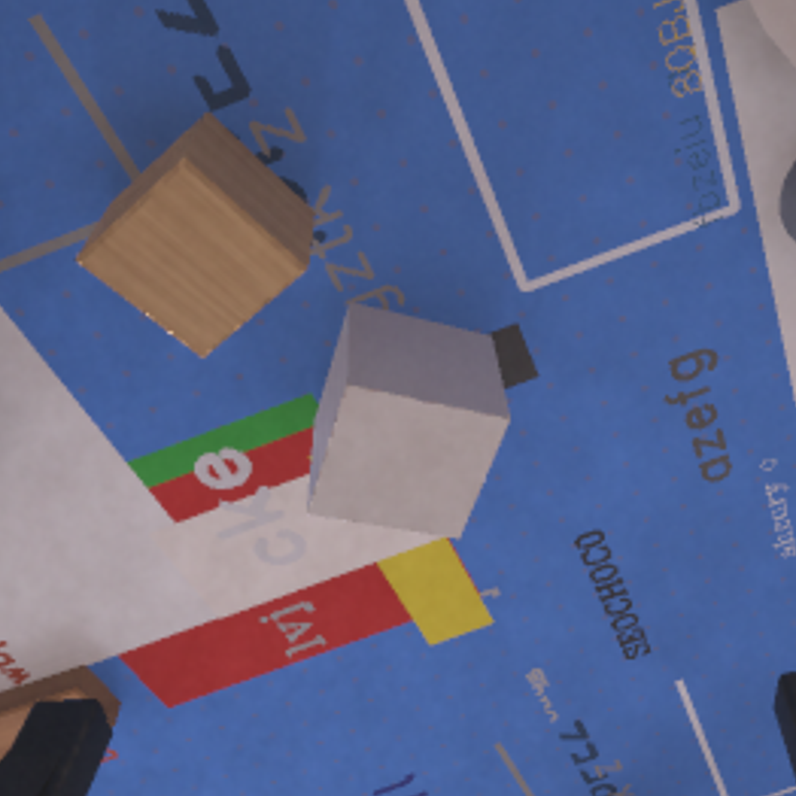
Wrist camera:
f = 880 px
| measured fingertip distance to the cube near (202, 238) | 13.3 centimeters |
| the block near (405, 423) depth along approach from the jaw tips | 11.8 centimeters |
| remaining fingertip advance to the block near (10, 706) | 13.7 centimeters |
